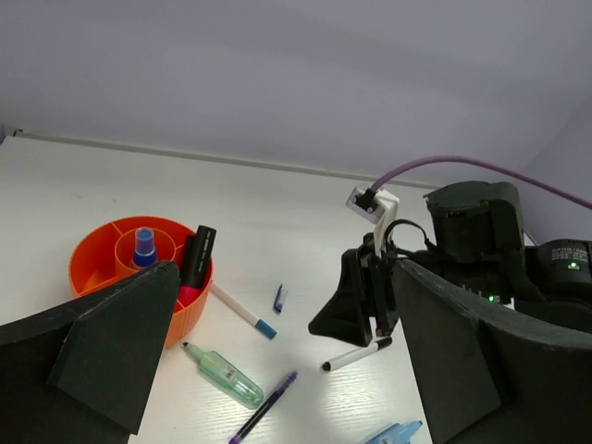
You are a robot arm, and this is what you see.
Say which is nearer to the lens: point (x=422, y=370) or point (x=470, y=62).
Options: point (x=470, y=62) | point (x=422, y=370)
point (x=422, y=370)
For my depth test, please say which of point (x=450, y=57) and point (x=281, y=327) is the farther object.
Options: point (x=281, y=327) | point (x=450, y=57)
point (x=450, y=57)
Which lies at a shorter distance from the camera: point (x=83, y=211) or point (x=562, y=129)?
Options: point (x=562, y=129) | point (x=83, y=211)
point (x=83, y=211)
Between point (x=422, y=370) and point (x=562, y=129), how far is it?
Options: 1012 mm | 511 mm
1012 mm
